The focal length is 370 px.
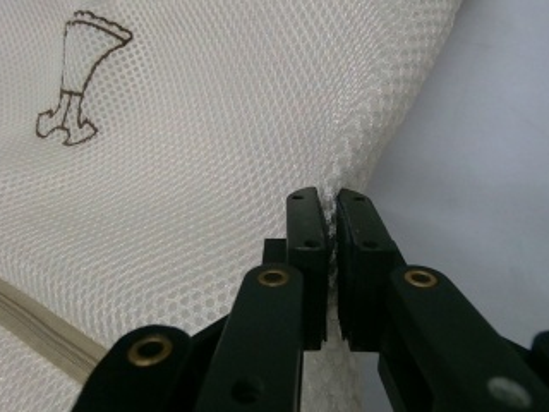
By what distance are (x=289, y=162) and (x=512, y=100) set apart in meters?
0.090

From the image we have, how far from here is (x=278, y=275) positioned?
73 mm

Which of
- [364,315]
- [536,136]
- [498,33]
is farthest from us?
[498,33]

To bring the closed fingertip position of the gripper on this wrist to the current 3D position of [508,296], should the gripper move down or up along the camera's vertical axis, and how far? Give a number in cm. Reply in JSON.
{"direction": "down", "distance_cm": 2.1}

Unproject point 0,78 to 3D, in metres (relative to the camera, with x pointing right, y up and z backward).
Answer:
(-0.160, 0.075, -0.224)

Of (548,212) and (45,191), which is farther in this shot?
(45,191)

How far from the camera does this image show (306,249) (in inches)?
3.04

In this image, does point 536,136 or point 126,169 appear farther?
point 126,169

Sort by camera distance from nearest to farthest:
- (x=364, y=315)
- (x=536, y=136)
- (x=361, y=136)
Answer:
(x=364, y=315), (x=361, y=136), (x=536, y=136)

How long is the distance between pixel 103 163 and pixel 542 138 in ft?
0.617

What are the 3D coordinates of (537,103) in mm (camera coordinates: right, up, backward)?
(100, 39, -136)

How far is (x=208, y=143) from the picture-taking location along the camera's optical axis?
166 mm

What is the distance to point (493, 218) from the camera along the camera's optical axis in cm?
12.3

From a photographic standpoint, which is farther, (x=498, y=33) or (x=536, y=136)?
(x=498, y=33)

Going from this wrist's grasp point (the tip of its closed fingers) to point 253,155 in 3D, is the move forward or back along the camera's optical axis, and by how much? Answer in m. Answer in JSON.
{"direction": "forward", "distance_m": 0.041}

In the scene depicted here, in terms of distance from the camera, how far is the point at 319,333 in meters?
0.082

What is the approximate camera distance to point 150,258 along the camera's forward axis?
14.9 centimetres

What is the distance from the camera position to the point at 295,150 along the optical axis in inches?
5.57

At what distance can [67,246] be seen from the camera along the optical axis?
0.169 m

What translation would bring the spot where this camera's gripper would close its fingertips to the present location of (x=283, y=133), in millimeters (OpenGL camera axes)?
(-11, 35, -35)

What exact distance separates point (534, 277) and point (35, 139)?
9.23 inches

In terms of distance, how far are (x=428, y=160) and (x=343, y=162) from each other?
5.3cm

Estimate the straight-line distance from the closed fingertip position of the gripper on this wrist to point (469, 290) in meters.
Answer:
0.052

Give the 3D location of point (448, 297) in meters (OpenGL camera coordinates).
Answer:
(0.030, -0.016, -0.063)

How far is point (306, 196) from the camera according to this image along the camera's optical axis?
0.100 m
